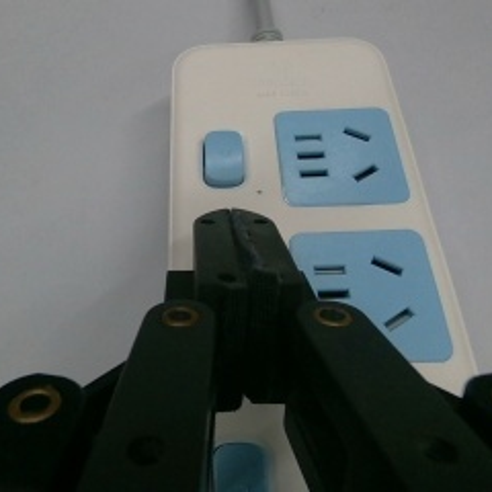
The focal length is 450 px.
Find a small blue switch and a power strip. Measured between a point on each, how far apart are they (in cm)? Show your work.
Small blue switch: at (224, 146), depth: about 12.8 cm
Power strip: at (290, 142), depth: about 13.0 cm
Gap in the image plane: about 1.9 cm
Depth gap = 13.0 - 12.8 = 0.2 cm
Distance = sqrt(gap in the image plane^2 + depth gap^2) = sqrt(1.9^2 + 0.2^2) = 1.9 cm
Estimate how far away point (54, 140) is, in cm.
17.3
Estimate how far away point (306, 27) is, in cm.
19.3
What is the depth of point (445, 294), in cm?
10.7
